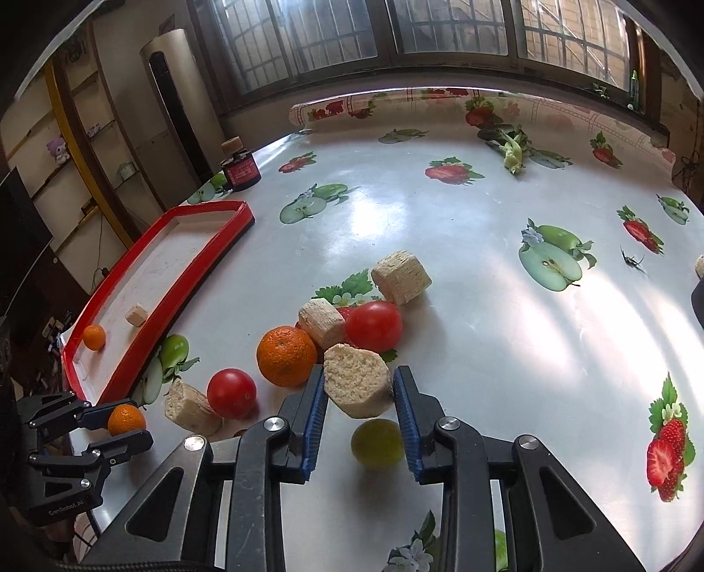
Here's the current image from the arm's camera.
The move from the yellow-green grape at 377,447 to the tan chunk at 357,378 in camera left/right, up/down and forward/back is 0.4 in to the left, 1.8 in up and 0.9 in back.
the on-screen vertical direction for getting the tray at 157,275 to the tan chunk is down
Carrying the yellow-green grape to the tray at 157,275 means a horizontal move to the left in the frame.
